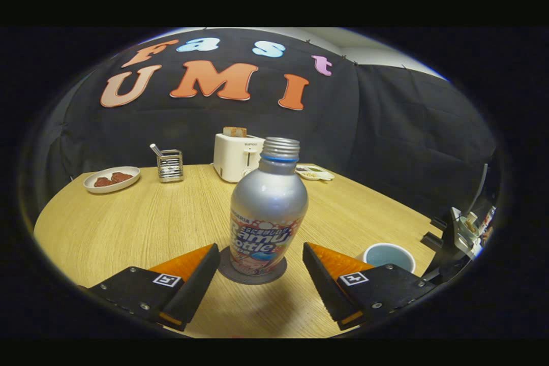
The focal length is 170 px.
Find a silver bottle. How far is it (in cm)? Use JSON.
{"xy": [267, 213], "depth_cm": 11.7}
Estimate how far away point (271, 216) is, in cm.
11.7
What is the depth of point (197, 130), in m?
0.550
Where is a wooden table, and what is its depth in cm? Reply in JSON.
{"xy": [130, 223], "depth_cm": 22.7}
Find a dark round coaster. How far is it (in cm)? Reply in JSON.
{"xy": [252, 274], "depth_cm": 16.9}
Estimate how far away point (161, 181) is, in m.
0.386
